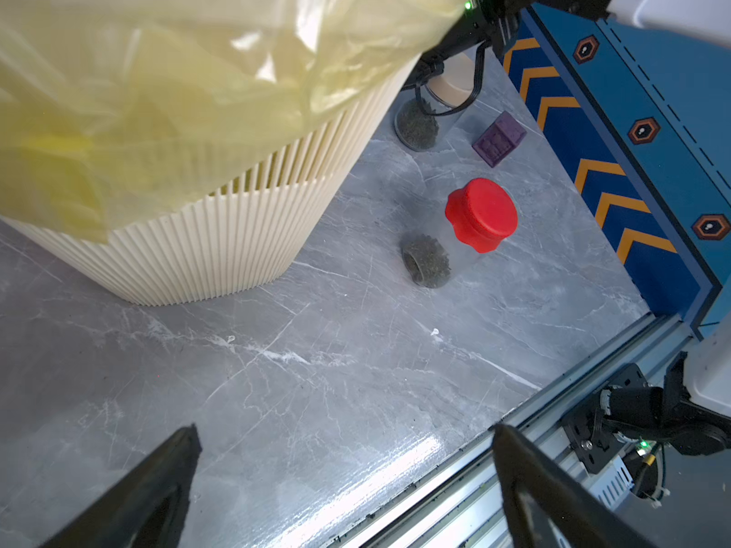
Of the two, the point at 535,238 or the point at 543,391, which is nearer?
the point at 543,391

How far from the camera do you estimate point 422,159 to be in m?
0.497

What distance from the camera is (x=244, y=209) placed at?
0.508 ft

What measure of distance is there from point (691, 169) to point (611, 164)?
0.117 meters

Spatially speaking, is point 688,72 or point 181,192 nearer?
point 181,192

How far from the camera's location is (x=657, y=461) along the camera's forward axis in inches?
18.11

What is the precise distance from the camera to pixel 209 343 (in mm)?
296

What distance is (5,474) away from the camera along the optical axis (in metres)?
0.215

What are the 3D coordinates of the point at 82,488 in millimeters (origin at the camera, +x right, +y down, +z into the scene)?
(-222, 158, 230)

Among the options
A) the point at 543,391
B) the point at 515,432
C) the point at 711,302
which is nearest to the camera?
the point at 515,432

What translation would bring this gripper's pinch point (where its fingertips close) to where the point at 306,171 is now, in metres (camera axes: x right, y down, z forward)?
(-0.024, -0.096, 0.052)

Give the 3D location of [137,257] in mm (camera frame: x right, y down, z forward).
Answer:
(-132, -9, 170)

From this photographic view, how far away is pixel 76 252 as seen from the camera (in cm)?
15.5

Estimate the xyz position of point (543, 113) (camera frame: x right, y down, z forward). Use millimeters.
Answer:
(409, -349, 726)

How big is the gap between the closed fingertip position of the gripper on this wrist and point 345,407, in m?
0.247

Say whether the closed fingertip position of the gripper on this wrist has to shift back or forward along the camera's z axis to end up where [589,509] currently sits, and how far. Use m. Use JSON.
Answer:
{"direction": "back", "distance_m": 0.031}

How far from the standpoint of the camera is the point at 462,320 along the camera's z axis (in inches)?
16.65

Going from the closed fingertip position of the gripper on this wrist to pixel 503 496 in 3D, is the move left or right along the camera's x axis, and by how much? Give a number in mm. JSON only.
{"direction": "right", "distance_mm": 46}

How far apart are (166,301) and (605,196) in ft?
2.652

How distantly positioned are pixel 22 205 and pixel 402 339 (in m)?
0.343

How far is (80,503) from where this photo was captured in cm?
22.7

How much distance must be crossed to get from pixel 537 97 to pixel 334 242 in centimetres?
65.6

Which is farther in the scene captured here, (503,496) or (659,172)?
(659,172)

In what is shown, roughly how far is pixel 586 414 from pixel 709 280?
36.6 centimetres

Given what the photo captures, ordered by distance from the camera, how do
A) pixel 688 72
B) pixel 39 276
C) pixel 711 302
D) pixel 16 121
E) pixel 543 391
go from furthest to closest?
pixel 711 302
pixel 688 72
pixel 543 391
pixel 39 276
pixel 16 121

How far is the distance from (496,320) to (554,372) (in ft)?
0.367

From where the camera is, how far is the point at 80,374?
0.250 metres
